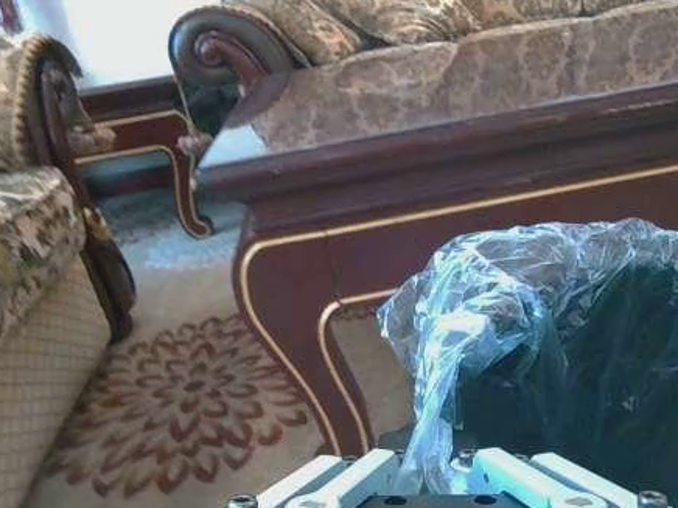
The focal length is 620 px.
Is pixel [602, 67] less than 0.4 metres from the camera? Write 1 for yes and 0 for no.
0
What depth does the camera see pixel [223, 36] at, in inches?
66.0
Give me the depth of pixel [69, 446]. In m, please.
1.090
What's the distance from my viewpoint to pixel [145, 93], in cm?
177.9
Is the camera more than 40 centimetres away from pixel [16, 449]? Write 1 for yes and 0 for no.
1
